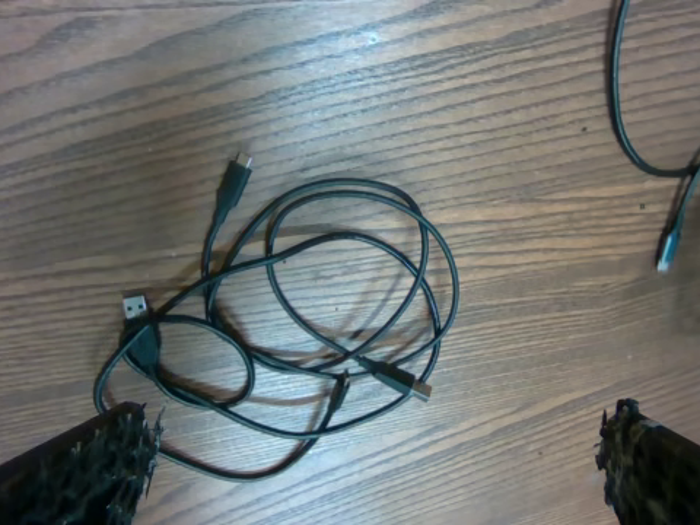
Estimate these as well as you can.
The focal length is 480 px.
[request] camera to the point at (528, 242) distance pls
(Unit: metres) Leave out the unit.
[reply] 0.314
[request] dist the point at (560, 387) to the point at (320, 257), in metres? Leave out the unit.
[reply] 0.219
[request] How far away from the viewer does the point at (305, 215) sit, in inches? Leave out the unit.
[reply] 11.1
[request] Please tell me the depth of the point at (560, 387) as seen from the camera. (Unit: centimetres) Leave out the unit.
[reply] 35.9
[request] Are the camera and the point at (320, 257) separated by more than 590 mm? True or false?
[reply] False.
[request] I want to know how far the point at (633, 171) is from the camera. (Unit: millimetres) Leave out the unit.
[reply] 312
